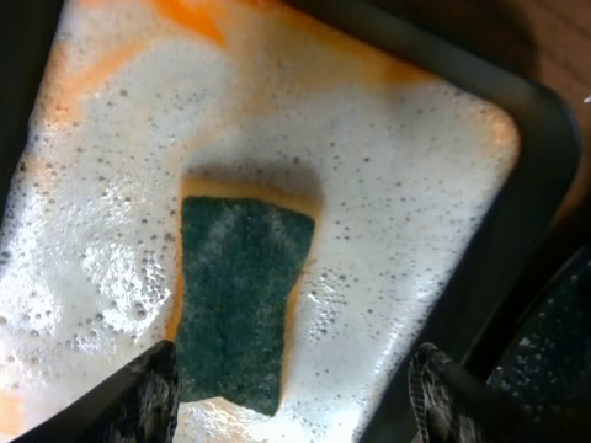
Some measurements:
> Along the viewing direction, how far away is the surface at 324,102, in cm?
Somewhere near 15.2 centimetres.
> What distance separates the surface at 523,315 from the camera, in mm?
180 millimetres.
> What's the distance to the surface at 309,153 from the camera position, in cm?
15.8 centimetres.
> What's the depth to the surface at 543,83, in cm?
Depth: 16.2 centimetres.
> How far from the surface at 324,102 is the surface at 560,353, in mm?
Around 161 millimetres.
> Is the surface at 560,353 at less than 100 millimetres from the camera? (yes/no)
No
